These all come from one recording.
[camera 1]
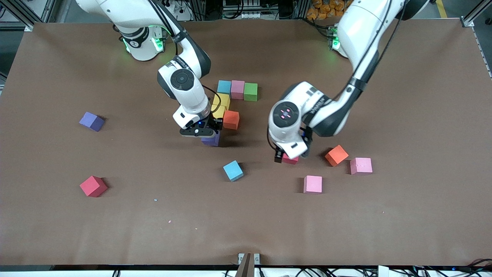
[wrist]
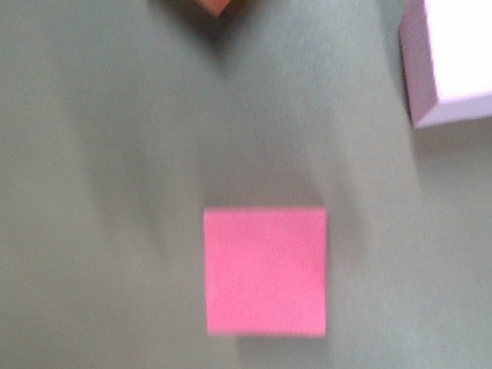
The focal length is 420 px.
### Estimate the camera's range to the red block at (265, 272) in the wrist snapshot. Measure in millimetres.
Maybe 199 mm.

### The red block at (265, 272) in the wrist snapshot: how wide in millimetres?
About 59 mm, judging by the image.

